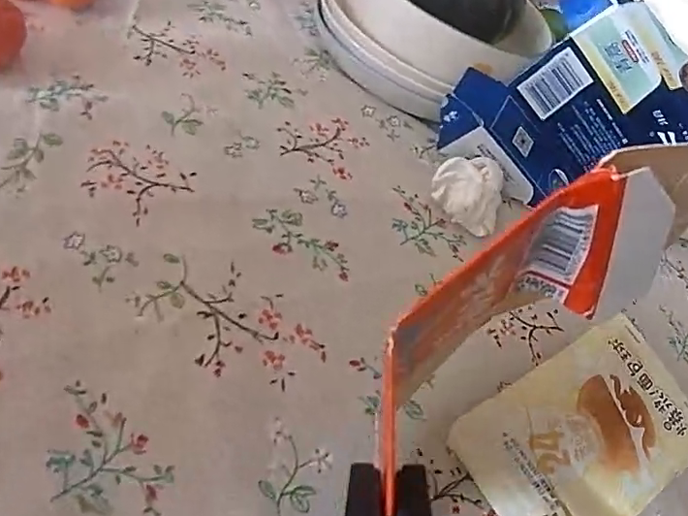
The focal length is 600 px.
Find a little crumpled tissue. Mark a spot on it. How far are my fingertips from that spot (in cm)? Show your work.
Where the fingertips would meet: pixel (385, 488), depth ≈ 13.1 cm
Little crumpled tissue: pixel (468, 186), depth ≈ 32.2 cm
Forward = object depth − fingertip depth = 32.2 − 13.1 = 19.1 cm
Right of the fingertips ≈ 4.6 cm
Down from the fingertips ≈ -11.6 cm
Distance = √(forward² + right² + down²) = √(19.1² + 4.6² + (-11.6)²) = 22.8 cm
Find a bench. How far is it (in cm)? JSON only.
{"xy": [25, 325], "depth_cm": 19.9}
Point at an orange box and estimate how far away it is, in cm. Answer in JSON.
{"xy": [510, 276], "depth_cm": 15.3}
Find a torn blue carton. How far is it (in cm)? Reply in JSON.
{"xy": [587, 112], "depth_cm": 36.5}
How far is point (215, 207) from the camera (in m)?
0.272
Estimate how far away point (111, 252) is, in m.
0.233
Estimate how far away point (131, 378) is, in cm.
21.1
